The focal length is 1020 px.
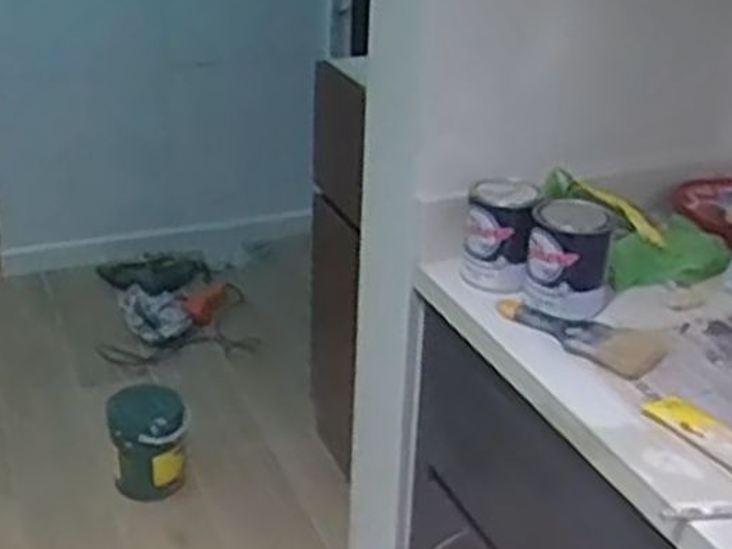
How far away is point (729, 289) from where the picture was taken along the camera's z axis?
1480mm

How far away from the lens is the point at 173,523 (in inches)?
94.27

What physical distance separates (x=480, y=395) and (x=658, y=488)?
414 millimetres

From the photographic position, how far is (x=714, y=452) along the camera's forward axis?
112.0 cm

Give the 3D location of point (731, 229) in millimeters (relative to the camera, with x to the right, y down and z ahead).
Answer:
(585, -73, 1665)

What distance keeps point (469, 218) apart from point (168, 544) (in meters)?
1.167

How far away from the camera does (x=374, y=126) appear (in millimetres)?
1688

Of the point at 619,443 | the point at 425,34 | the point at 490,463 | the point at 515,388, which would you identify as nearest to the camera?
the point at 619,443

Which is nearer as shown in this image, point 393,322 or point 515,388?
point 515,388

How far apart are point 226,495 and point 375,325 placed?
921 millimetres

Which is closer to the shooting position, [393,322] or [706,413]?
[706,413]

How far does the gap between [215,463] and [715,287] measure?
4.874 feet

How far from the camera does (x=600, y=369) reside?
4.236 feet

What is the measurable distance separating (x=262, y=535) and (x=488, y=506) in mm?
998

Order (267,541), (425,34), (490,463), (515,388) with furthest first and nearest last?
(267,541) > (425,34) > (490,463) > (515,388)

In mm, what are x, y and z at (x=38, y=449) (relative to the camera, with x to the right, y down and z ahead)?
(-829, 443, 2558)

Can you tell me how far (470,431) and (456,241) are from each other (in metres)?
0.280

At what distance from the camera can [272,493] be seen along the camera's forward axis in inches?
98.17

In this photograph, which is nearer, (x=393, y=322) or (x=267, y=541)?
(x=393, y=322)

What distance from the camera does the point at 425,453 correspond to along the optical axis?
169.2 cm

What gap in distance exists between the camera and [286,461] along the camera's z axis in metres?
2.638

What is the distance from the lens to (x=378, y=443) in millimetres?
1860

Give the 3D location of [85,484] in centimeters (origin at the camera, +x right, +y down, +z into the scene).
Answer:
(-67.0, 50.2, 242.5)
